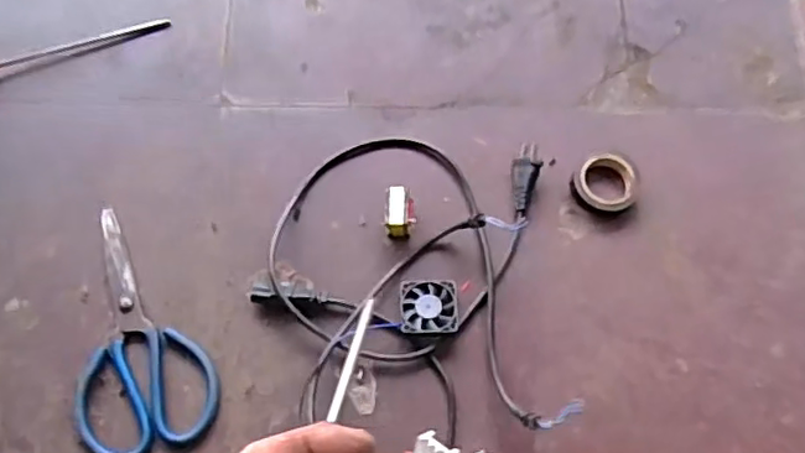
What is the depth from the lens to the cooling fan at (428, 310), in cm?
66.4
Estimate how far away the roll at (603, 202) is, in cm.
70.5
